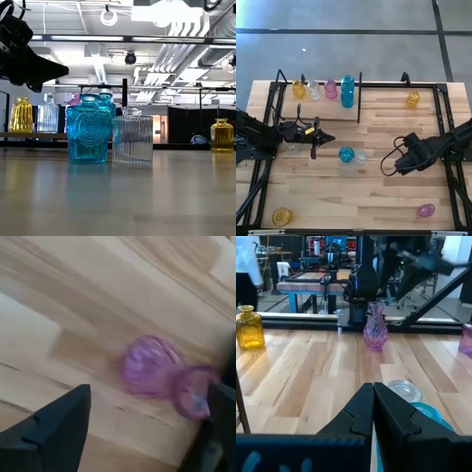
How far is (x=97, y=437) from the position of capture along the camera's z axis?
0.866 feet

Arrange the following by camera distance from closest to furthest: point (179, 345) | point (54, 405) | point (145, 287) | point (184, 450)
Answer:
point (54, 405) < point (145, 287) < point (179, 345) < point (184, 450)

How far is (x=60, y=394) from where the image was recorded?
0.246 meters

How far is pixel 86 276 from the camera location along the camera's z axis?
0.771 ft

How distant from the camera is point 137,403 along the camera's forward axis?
0.884 feet

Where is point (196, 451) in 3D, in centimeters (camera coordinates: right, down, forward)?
(9.6, 11.9, 28.5)

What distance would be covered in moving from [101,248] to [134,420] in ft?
0.613

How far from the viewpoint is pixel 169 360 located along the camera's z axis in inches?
10.66

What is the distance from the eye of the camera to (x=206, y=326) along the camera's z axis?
276 mm

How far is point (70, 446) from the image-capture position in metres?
0.080

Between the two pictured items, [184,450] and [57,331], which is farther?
[184,450]

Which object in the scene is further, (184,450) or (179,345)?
(184,450)

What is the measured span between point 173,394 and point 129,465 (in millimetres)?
98

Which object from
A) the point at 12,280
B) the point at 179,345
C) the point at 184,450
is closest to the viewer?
the point at 12,280

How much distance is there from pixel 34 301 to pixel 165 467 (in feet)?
0.798

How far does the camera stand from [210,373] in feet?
0.938

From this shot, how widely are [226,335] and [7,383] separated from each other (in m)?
0.250

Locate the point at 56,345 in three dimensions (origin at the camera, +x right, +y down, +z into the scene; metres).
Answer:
(-0.061, -0.009, 0.238)

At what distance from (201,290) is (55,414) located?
0.798 ft

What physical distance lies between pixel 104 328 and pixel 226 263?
6.41 inches

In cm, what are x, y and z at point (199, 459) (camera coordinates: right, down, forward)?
(9.7, 12.6, 27.9)

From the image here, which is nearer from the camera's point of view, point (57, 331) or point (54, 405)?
point (54, 405)

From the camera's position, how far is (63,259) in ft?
0.746
